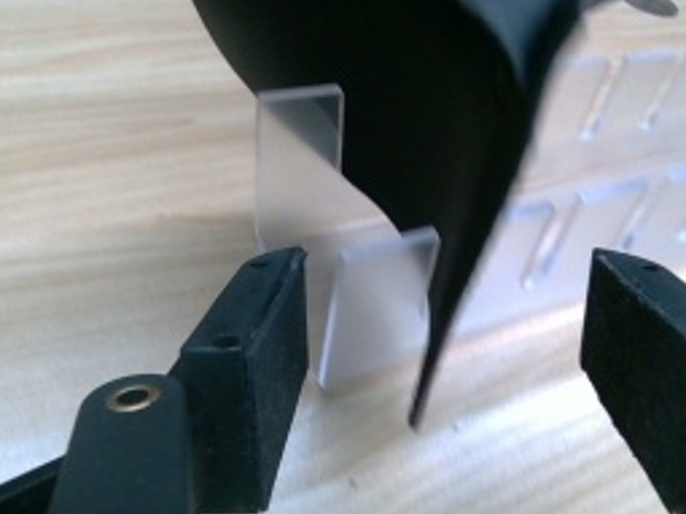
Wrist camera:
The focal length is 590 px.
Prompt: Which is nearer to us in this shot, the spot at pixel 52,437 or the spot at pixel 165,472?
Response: The spot at pixel 165,472.

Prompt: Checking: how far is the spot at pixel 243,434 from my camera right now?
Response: 7.7 centimetres.

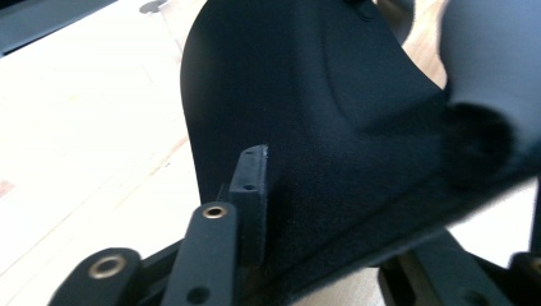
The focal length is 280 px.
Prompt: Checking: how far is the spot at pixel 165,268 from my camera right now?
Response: 6.5 centimetres.

